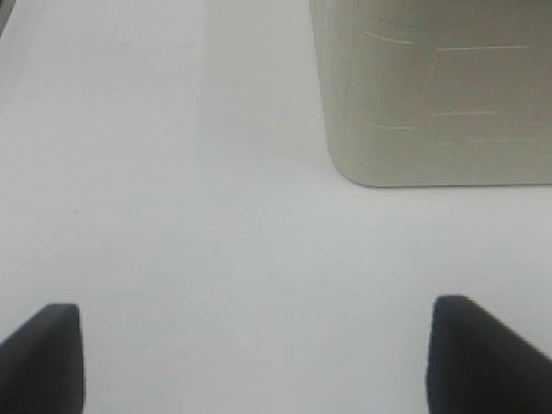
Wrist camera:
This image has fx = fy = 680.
Query: What distance is the spot at pixel [443, 156] from the camera at? Answer in inches. Reply in plain English.
Result: 16.6 inches, roughly.
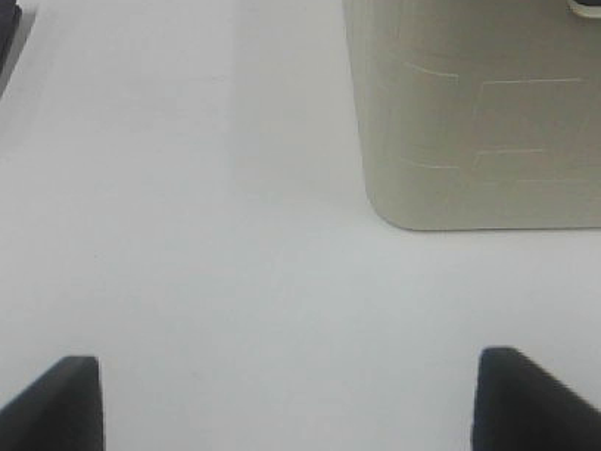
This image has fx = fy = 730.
Query: What distance is the spot at pixel [242, 207] from the camera at? Answer in inches. Reply in plain English.
Result: 18.3 inches, roughly.
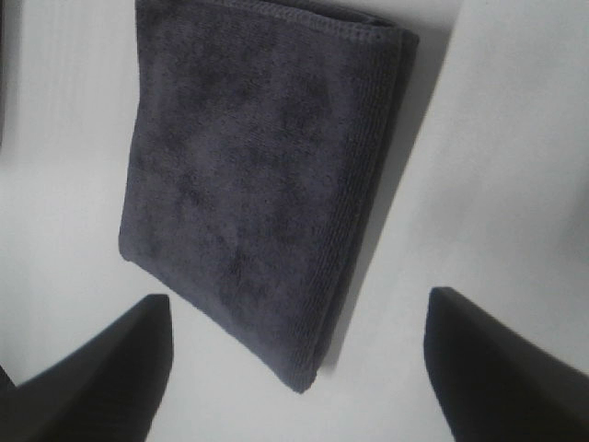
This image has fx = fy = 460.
Query: What distance is the spot at pixel [485, 100] from the camera at? Answer in inches. Reply in plain English.
Result: 6.5 inches, roughly.
